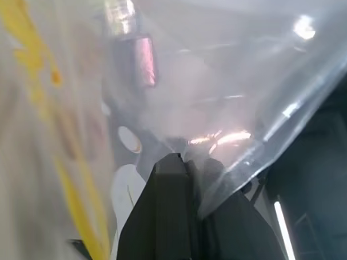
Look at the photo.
> Camera-to-pixel (x=167, y=199) range in centimetres? Round it. Reply in plain English.
7 centimetres from the camera.
> Camera-to-pixel (x=140, y=220) range in centimetres? Round it. Reply in plain English.
7 centimetres from the camera.
> Camera-to-pixel (x=201, y=194) range in centimetres? Round it. Reply in plain English.
7 centimetres from the camera.
> Camera-to-pixel (x=216, y=210) range in centimetres? Round it. Reply in plain English.
7 centimetres from the camera.
